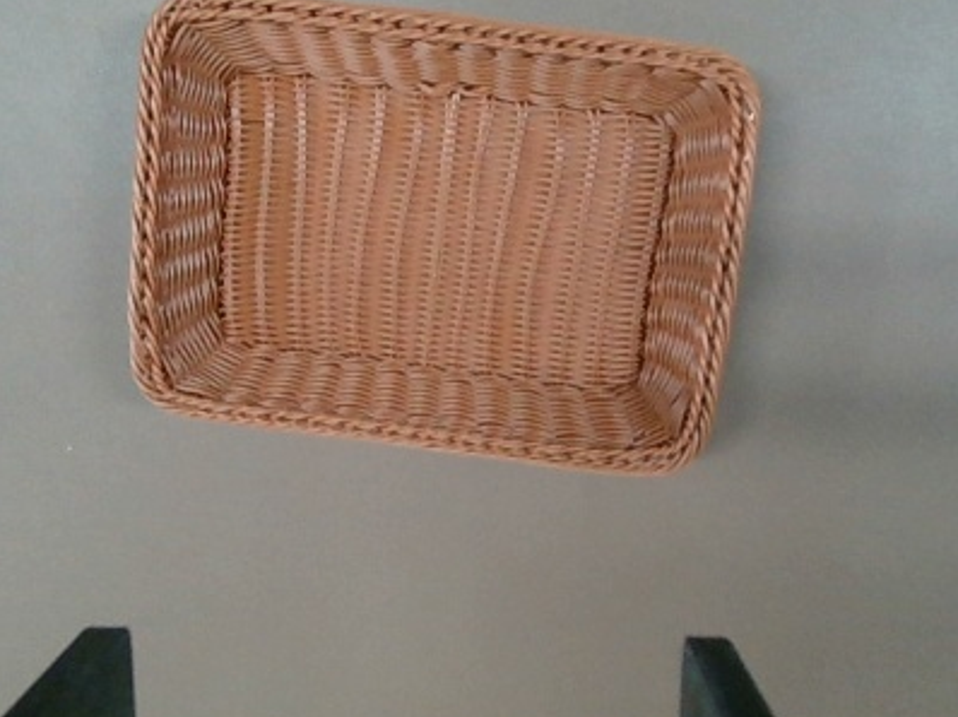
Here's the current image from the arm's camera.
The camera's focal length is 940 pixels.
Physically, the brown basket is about 34.1 centimetres in length.
